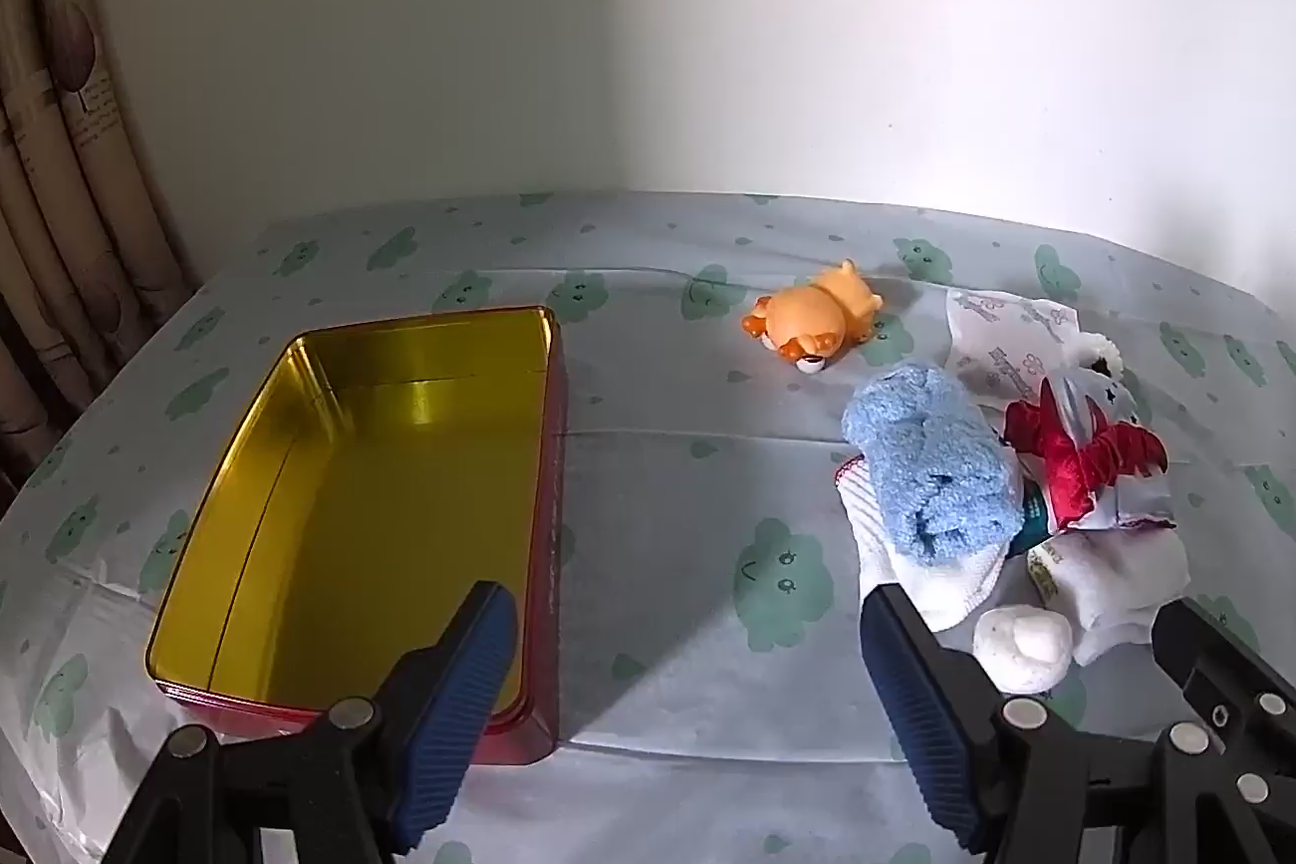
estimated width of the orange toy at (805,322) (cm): 5
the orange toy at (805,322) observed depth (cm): 34
